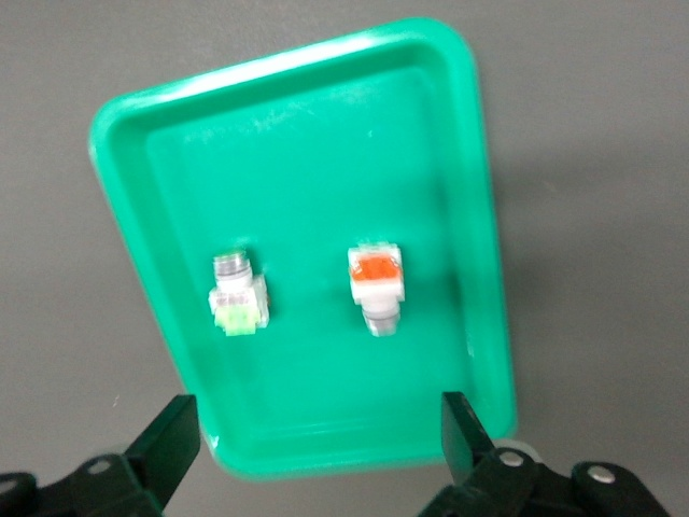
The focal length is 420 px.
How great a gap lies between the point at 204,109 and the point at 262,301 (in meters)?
0.15

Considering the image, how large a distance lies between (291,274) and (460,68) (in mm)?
191

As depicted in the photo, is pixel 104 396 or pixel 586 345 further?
pixel 104 396

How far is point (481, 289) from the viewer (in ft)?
0.98

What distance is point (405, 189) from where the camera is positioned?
1.005 ft

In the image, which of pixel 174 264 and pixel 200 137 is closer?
pixel 200 137

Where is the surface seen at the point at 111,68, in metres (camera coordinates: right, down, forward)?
(-0.169, -0.139, 0.296)

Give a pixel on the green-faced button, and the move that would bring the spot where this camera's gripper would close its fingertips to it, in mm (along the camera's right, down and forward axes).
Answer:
(237, 304), offset (-74, -31, 153)

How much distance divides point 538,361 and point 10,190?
45.3 cm

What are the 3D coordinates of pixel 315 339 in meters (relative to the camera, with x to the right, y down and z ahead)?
(-0.027, 0.065, 0.357)

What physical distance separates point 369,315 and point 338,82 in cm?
16.6

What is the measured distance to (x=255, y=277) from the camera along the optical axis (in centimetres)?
33.8

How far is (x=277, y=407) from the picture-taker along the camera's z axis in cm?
38.4

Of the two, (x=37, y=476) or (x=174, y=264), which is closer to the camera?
(x=174, y=264)

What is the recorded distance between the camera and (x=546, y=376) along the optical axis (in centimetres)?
34.9

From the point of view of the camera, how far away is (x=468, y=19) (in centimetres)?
26.7

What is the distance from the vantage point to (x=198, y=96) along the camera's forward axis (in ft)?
0.91

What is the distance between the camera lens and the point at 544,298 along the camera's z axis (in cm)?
32.6
